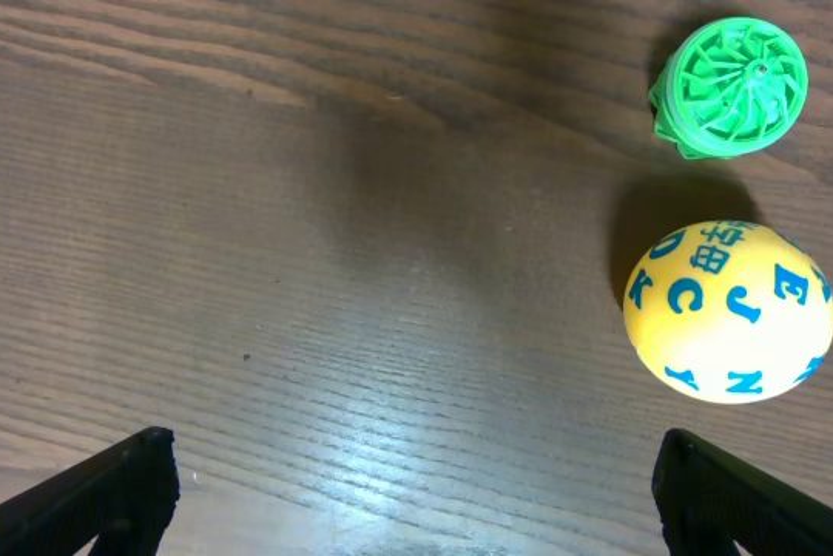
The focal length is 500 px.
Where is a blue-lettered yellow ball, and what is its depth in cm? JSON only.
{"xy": [728, 295], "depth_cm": 15.7}
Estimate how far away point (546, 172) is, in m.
0.219
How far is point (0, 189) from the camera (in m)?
0.236
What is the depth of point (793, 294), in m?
0.154
